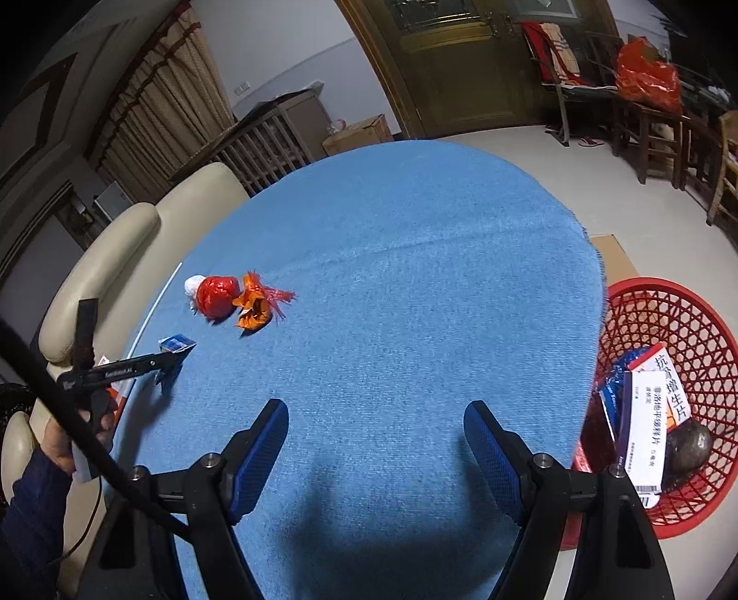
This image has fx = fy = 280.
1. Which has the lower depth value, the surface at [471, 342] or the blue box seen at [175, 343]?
surface at [471, 342]
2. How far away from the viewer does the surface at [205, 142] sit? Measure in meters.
2.215
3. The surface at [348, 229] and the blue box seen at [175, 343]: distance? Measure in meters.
0.291
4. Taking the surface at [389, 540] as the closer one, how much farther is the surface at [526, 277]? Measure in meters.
0.066
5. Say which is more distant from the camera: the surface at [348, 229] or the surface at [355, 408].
surface at [348, 229]
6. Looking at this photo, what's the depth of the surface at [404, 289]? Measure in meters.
0.232
